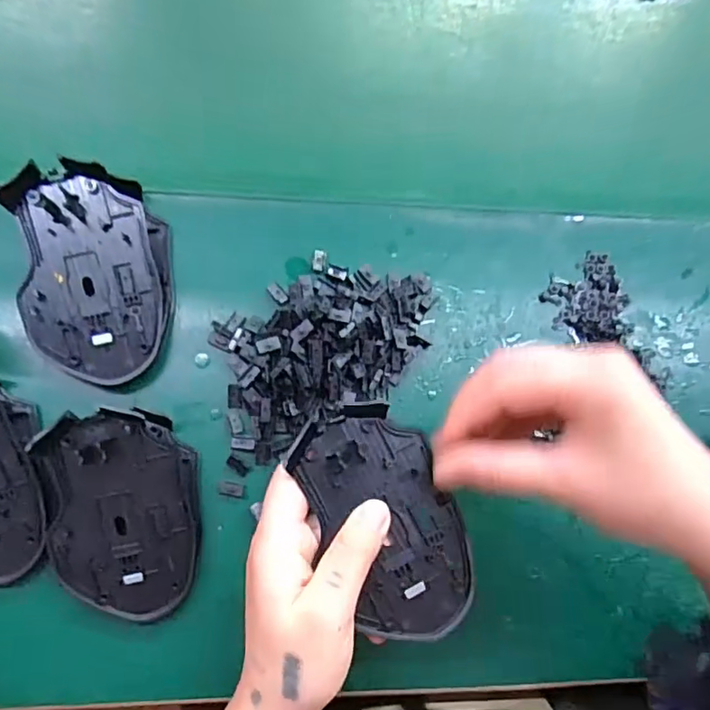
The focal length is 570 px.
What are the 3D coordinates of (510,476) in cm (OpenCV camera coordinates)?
(6.9, 5.5, 24.6)

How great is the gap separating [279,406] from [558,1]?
34.7 cm

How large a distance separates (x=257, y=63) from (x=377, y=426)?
0.267m

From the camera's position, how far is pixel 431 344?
14.05 inches

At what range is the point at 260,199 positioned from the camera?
382mm

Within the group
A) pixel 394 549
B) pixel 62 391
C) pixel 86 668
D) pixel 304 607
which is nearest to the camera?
pixel 304 607

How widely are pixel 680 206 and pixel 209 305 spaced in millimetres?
327

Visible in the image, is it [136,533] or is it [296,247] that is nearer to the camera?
[136,533]

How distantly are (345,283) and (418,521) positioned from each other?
0.156 m

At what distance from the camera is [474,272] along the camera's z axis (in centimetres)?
37.3

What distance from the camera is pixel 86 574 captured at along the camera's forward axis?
295mm

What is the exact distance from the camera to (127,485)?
0.982 ft

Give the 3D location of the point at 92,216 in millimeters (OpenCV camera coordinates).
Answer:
(-145, -73, 330)

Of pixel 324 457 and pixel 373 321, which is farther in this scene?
pixel 373 321

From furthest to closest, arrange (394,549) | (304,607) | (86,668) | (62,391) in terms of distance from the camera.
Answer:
(62,391), (86,668), (394,549), (304,607)

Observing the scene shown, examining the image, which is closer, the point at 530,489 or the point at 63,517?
the point at 530,489

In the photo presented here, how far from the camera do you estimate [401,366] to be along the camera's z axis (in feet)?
1.145

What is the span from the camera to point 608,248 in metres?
0.384

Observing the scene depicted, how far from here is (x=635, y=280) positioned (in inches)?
15.12

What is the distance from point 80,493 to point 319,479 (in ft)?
0.444

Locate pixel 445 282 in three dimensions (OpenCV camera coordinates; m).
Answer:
(0.057, -0.042, 0.367)

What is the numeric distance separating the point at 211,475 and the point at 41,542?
97 millimetres

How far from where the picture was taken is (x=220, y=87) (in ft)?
1.316
